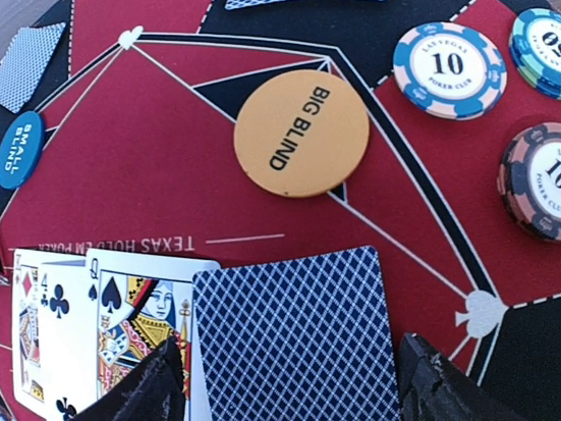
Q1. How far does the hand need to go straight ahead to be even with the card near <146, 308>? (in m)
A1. 0.021 meters

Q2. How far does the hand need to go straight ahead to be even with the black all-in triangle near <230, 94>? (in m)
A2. 0.075 meters

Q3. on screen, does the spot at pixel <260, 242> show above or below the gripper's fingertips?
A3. above

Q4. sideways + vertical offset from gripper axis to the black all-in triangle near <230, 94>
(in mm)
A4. left by 24 millimeters, up by 62 millimeters

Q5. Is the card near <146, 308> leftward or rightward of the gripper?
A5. left

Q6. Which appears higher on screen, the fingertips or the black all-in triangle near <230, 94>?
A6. the black all-in triangle near <230, 94>

